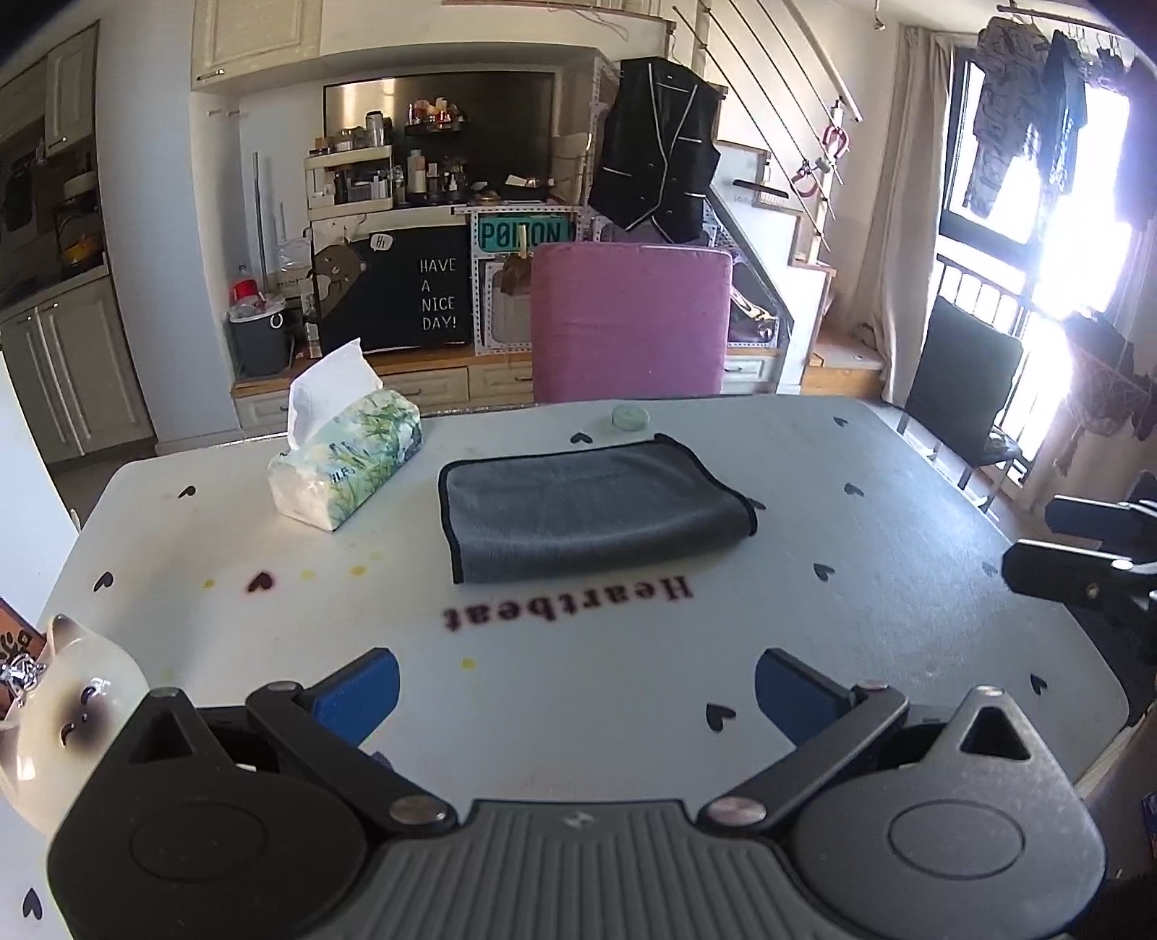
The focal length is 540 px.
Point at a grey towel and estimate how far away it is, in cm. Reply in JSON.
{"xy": [633, 504], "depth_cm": 55.9}
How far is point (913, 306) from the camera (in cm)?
232.9
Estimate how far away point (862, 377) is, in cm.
251.3
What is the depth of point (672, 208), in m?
1.719
